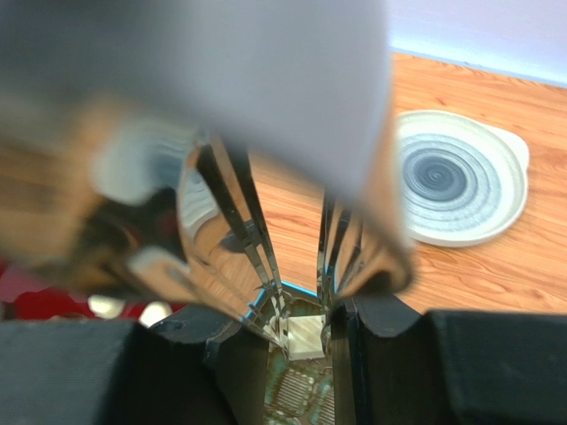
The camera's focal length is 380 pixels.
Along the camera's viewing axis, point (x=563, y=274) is 0.37 meters out.
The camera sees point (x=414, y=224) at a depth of 0.40 meters.
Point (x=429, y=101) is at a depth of 0.51 meters.
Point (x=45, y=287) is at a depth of 0.39 meters.
